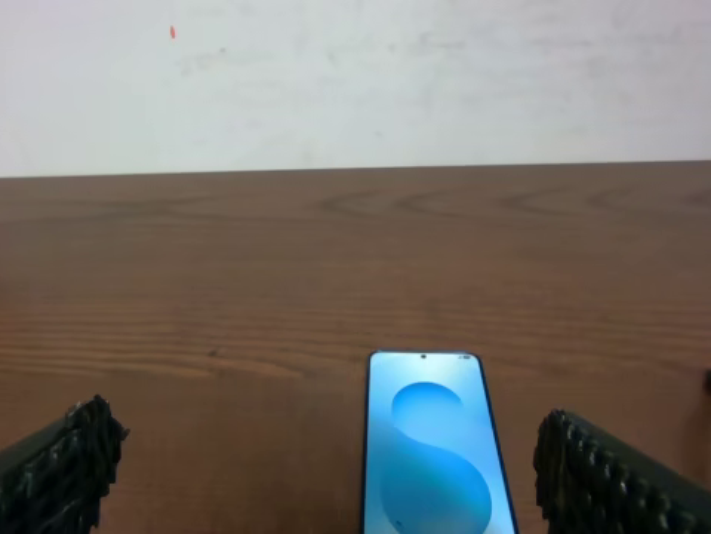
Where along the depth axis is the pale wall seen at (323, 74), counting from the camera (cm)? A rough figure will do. Roughly 55 cm.
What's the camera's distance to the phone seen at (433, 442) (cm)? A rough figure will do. 27 cm, roughly.
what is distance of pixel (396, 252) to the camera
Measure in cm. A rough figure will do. Close to 45 cm.
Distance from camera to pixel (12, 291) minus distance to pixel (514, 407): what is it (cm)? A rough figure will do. Pixel (12, 291) is farther by 10 cm.
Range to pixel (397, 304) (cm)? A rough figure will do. Approximately 39 cm.
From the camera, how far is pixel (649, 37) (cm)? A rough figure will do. Roughly 54 cm from the viewpoint.
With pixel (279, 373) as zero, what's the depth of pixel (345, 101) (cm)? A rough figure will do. Pixel (345, 101) is 24 cm farther back.
